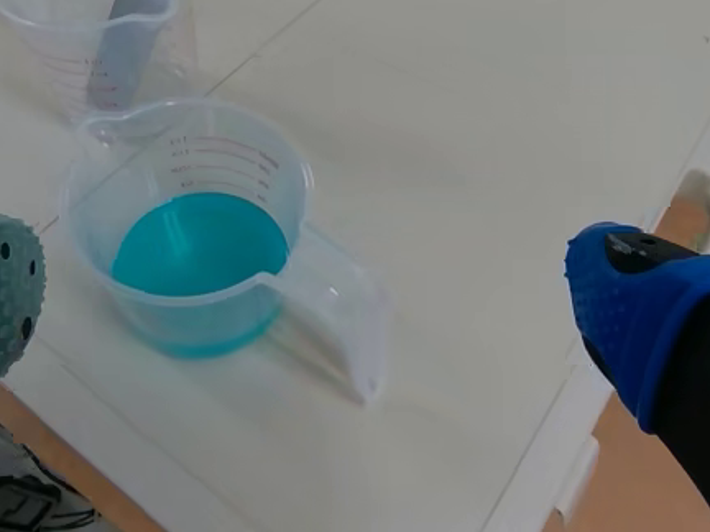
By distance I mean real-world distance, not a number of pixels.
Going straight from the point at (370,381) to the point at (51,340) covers 0.151 m.
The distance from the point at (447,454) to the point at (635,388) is 0.210 m.
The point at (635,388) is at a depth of 0.096 m.
